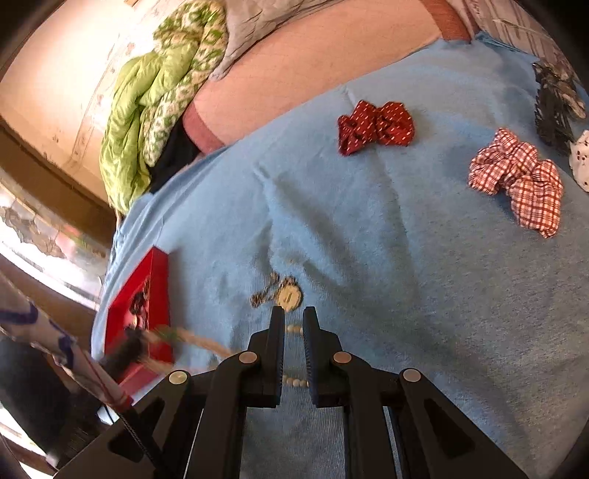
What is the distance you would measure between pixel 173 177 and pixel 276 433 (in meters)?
0.664

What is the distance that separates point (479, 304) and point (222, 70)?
614mm

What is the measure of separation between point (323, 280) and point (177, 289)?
241 millimetres

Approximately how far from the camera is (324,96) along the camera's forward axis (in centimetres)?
35.9

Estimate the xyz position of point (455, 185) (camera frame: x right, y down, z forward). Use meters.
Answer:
(0.137, -0.058, 0.145)

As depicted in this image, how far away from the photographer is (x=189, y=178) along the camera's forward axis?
1.773 feet

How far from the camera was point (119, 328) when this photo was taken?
38.8cm

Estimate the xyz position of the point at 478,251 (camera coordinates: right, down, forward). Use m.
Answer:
(0.129, -0.002, 0.115)

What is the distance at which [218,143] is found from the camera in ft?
1.739

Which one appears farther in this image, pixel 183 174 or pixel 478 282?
pixel 183 174

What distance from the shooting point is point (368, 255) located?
0.168 metres

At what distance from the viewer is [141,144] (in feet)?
1.887

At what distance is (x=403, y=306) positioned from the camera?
0.441 feet

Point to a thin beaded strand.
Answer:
(295, 328)

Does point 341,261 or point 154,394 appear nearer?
point 154,394

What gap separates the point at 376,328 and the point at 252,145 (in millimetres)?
405

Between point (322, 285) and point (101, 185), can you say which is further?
point (101, 185)

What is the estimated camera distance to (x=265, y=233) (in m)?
0.251

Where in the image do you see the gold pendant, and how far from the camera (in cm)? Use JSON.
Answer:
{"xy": [289, 295], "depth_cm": 19.3}
